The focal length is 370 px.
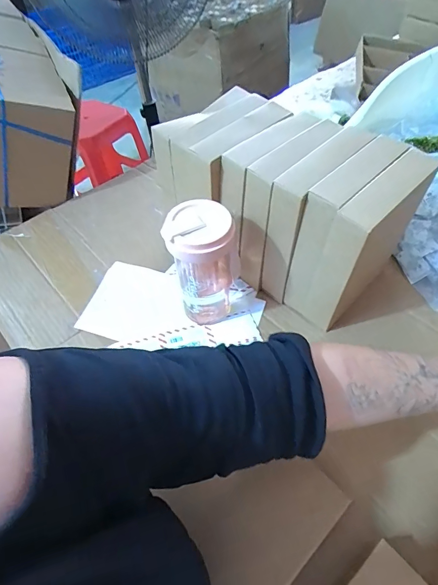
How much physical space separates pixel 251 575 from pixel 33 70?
2.703ft

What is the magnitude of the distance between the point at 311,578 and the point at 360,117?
0.619 m

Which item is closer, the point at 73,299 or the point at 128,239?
the point at 73,299

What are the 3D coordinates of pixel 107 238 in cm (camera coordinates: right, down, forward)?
(-21.0, -10.1, 68.6)

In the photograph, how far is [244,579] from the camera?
31.9 centimetres

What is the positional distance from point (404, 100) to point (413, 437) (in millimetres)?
576

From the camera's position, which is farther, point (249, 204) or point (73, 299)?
point (73, 299)

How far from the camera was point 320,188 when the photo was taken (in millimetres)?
406

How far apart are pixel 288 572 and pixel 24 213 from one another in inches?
28.32

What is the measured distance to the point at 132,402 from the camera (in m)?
0.241

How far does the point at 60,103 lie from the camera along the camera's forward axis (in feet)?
2.201

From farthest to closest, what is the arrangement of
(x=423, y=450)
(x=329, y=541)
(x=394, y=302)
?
(x=394, y=302), (x=423, y=450), (x=329, y=541)

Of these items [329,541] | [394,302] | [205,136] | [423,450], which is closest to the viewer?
[329,541]

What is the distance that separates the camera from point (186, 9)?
1.282 meters

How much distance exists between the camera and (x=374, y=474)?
40.7 centimetres

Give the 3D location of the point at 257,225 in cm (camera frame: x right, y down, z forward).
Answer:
(5.1, -8.8, 48.1)

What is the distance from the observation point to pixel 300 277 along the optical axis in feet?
1.626

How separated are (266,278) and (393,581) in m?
0.365

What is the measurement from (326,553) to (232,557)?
0.113 meters

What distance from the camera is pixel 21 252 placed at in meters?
0.658

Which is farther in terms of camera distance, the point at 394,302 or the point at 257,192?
the point at 394,302

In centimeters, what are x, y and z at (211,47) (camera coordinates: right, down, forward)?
(-3.6, -114.9, 171.7)

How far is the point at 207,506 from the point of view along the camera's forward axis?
340mm
